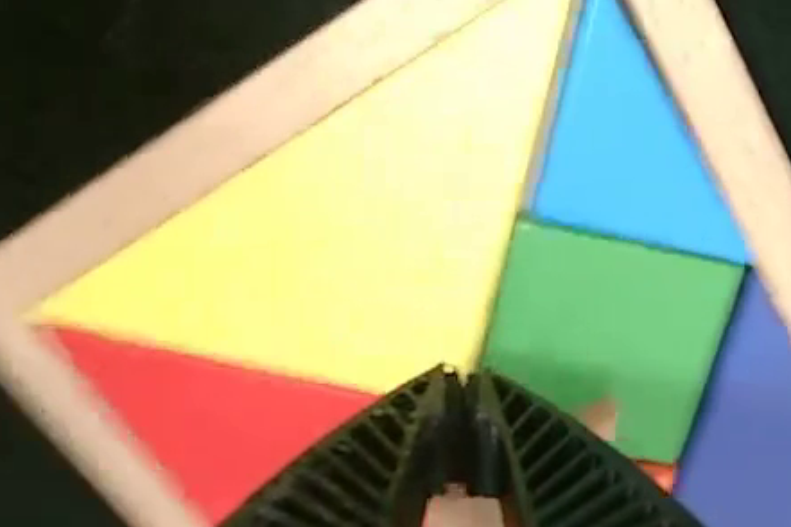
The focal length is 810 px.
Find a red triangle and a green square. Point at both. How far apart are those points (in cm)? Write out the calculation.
Red triangle: pixel (225, 427), depth ≈ 13.6 cm
Green square: pixel (598, 316), depth ≈ 12.6 cm
Gap across the image ≈ 6.4 cm
Depth gap = 13.6 - 12.6 = 1.0 cm
Distance = √(gap across the image² + depth gap²) = √(6.4² + 1.0²) = 6.5 cm
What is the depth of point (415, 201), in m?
0.12
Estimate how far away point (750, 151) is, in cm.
12.0
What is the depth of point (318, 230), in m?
0.12
